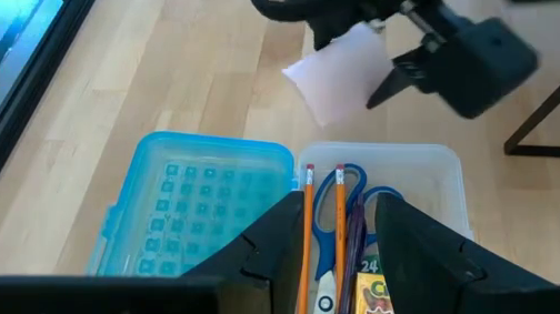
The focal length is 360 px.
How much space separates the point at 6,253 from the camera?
13.35 inches

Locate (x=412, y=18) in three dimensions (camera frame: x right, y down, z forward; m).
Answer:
(0.077, -0.081, 0.202)

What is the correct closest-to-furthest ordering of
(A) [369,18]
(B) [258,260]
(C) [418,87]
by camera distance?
(B) [258,260], (A) [369,18], (C) [418,87]

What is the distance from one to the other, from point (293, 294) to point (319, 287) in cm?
20.5

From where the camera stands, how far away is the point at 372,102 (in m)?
0.265

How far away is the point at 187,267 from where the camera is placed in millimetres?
298

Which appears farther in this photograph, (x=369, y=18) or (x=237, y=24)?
(x=237, y=24)

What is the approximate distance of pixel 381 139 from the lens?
0.340 metres

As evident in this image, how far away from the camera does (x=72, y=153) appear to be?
38.1 cm

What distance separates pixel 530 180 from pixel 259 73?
11.23 inches

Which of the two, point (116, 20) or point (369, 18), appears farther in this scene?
point (116, 20)

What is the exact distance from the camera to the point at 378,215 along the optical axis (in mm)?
99

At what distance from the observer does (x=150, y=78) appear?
41.6 cm

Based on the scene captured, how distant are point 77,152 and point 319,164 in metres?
0.249

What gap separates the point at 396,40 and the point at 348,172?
179 millimetres

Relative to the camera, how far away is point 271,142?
0.320 metres

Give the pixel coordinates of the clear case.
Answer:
(439,172)

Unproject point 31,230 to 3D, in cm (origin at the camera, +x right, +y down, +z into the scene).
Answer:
(-22.6, 6.7, 34.6)
